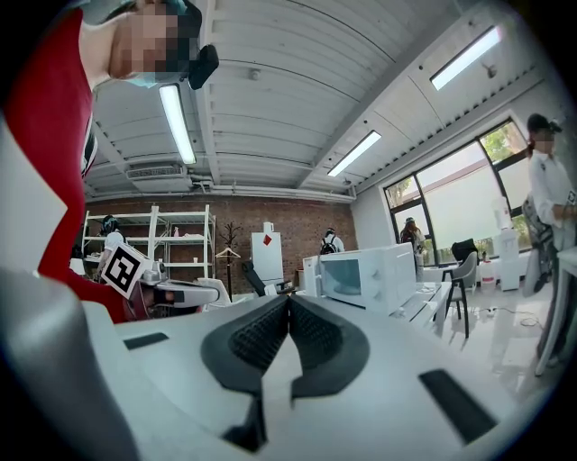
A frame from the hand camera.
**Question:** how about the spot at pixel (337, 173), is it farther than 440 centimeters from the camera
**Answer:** no

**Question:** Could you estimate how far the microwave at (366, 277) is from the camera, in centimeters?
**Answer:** 44.9 centimeters

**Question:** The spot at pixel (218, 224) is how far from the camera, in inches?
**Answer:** 106.4 inches

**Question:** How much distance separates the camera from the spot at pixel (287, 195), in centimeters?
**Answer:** 312.2 centimeters

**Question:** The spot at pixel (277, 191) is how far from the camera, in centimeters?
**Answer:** 290.3 centimeters

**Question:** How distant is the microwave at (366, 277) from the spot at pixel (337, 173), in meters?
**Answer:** 2.386 meters

